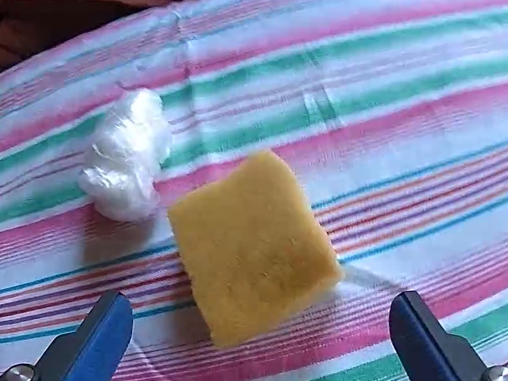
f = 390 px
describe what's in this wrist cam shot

A yellow-orange sponge-like square and a crumpled whitish wad sit on a striped cloth, with the gripper's two fingertips showing at the bottom edge.

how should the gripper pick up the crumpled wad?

Pinch it gently around its middle

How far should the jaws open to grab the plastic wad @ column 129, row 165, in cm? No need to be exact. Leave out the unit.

4

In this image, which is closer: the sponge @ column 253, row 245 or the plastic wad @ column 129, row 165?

sponge

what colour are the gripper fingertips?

Black and blue-grey

